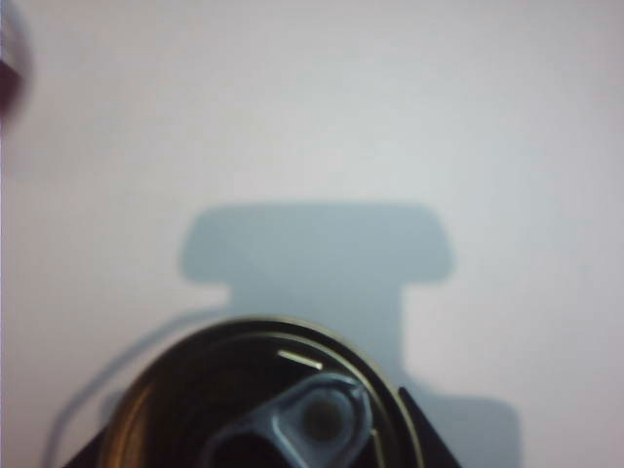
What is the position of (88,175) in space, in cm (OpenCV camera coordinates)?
(-7.8, -2.0, 15.1)

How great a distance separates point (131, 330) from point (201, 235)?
0.037 meters

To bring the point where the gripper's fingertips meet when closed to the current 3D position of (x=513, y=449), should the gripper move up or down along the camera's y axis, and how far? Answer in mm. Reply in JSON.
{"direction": "down", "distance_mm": 24}

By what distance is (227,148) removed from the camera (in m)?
0.148

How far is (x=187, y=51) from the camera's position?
155 millimetres

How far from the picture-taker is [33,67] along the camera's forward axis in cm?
16.0

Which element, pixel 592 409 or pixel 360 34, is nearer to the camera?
pixel 592 409

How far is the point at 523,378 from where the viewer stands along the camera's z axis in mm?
129

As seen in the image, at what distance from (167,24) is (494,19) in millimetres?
112

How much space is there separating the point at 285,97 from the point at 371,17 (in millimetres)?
40

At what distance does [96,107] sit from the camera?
0.155 metres

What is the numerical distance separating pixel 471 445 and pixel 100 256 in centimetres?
12.8

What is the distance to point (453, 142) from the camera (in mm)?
142

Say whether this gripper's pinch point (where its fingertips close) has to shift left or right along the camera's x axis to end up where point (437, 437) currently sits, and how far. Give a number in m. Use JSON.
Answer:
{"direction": "right", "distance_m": 0.031}

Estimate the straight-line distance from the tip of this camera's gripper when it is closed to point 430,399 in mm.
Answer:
56

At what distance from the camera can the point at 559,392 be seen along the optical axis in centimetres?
12.8

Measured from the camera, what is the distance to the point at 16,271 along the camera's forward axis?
5.83 inches

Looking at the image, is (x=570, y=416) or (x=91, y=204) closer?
(x=570, y=416)

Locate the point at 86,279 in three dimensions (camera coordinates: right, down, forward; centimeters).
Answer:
(-7.6, 1.5, 14.6)

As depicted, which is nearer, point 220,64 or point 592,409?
point 592,409

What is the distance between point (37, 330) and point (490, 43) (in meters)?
0.175

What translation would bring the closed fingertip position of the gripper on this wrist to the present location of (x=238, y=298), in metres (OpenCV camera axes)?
(-0.016, -0.016, 0.044)

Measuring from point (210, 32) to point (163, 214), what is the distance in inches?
2.60

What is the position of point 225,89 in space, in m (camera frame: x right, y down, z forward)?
(-0.031, -0.049, 0.152)

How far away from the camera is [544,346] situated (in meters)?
0.130
